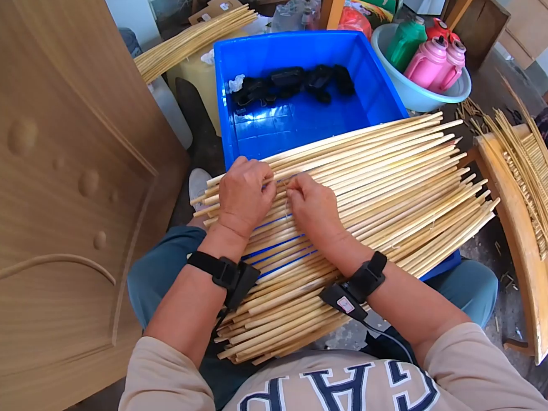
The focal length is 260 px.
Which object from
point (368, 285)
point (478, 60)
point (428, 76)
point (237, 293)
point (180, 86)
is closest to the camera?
point (368, 285)

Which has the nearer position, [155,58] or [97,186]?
[97,186]

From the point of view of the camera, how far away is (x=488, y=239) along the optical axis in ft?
2.56

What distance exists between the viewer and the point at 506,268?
2.508 ft

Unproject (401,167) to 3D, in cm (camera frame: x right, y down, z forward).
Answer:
(23.7, -7.2, 43.5)

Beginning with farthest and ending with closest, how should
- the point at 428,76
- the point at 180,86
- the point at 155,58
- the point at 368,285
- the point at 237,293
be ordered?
the point at 180,86 > the point at 428,76 > the point at 155,58 > the point at 237,293 > the point at 368,285

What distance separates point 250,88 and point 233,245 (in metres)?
0.51

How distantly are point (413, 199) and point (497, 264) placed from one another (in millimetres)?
839

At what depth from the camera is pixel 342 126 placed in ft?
2.17

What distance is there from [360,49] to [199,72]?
457 mm

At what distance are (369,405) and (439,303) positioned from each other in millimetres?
159

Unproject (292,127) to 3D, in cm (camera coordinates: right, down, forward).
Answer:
(4.6, -20.0, 63.5)

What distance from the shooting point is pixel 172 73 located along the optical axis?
70.4 cm

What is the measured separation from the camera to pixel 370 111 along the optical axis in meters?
0.62

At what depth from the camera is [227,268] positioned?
1.026 feet

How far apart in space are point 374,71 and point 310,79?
191mm

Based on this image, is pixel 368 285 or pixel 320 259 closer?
pixel 368 285

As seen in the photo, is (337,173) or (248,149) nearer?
(337,173)

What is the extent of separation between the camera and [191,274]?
29.1 cm

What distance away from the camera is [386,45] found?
0.86 metres

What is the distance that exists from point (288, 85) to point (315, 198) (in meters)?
0.44

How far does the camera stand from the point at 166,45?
0.56 m

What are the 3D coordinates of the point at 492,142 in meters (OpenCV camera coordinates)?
(0.761, -0.227, 0.635)
